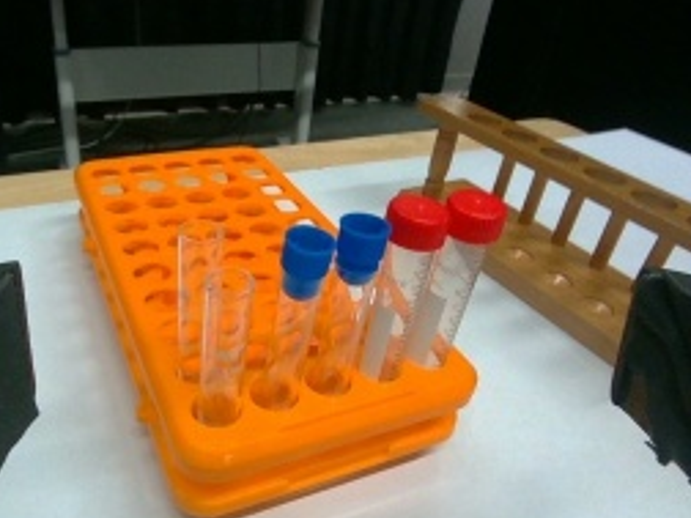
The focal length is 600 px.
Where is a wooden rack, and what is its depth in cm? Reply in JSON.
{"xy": [563, 278], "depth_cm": 36.8}
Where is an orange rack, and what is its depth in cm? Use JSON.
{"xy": [250, 461], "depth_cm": 20.1}
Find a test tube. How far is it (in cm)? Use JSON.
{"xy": [366, 228], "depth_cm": 19.2}
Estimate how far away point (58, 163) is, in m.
1.940
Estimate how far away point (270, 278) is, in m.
0.285
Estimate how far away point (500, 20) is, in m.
1.492
